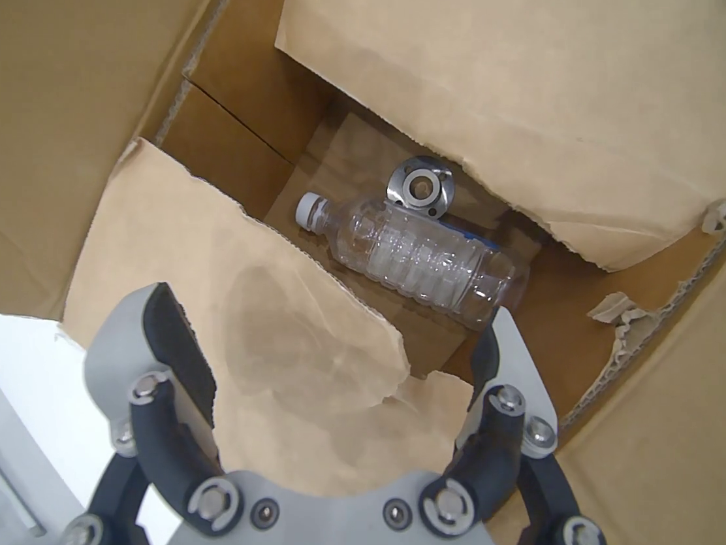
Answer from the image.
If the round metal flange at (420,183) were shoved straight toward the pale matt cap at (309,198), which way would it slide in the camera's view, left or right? left
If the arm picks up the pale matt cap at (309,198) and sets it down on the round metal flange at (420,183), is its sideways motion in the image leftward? no
